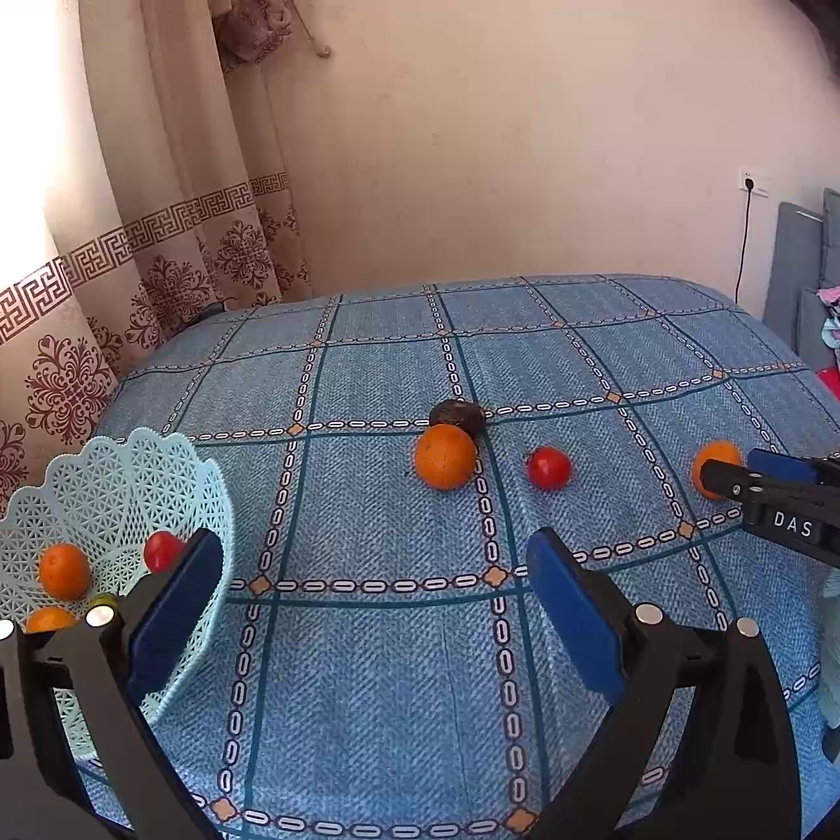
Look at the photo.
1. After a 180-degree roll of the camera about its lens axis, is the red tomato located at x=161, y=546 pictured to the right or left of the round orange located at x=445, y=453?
right
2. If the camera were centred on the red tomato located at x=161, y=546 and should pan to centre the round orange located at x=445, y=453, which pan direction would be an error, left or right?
left
